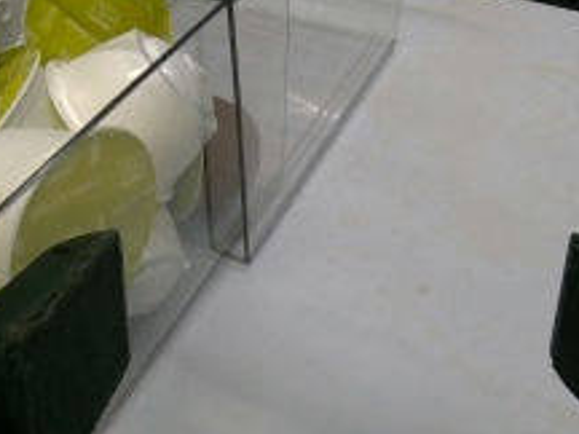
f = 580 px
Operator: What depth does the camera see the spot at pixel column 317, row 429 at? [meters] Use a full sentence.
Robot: From the viewpoint of this photo, the spot at pixel column 317, row 429 is 0.186 m away.
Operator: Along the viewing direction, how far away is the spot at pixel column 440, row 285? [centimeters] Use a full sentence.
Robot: The spot at pixel column 440, row 285 is at a depth of 22.7 cm.
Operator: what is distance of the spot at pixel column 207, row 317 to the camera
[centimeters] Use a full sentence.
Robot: The depth of the spot at pixel column 207, row 317 is 21.5 cm.
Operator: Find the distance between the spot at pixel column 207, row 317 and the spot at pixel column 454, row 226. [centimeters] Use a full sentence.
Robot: The vector from the spot at pixel column 207, row 317 to the spot at pixel column 454, row 226 has a length of 11.2 cm.
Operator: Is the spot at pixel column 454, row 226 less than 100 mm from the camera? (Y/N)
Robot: N
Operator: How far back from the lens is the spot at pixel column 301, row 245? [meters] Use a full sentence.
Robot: Measured from the camera, the spot at pixel column 301, row 245 is 0.241 m away.
